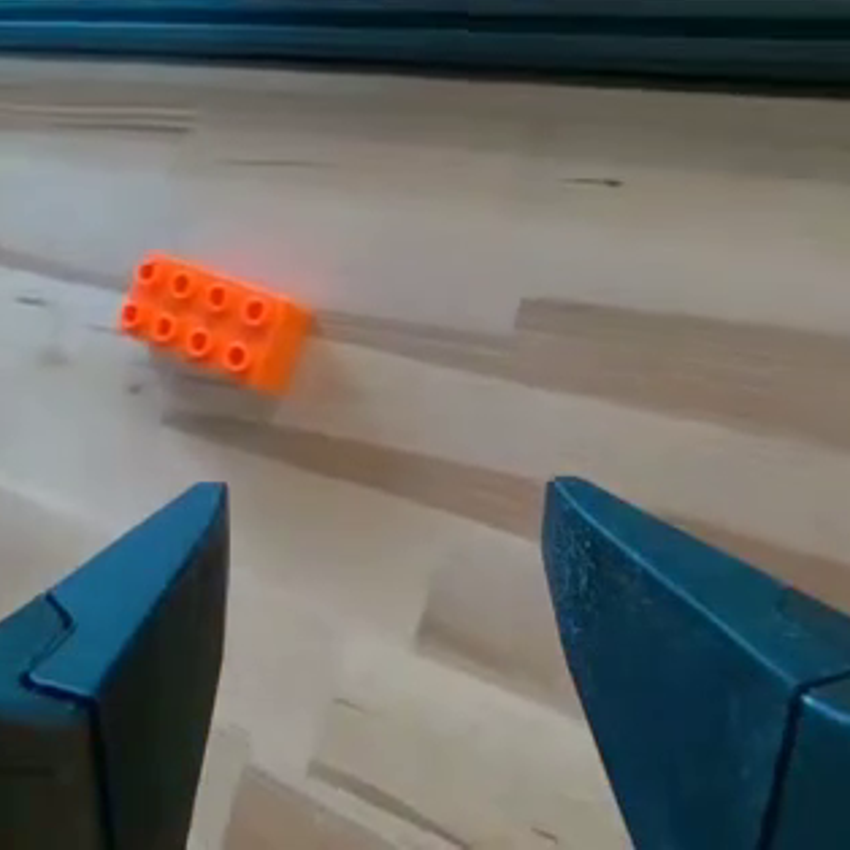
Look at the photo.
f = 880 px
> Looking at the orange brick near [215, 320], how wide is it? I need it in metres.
Somewhere near 0.031 m.
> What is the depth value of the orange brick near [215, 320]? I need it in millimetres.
It's 300 mm away.
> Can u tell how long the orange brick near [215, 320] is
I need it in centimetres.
Approximately 6.7 cm.
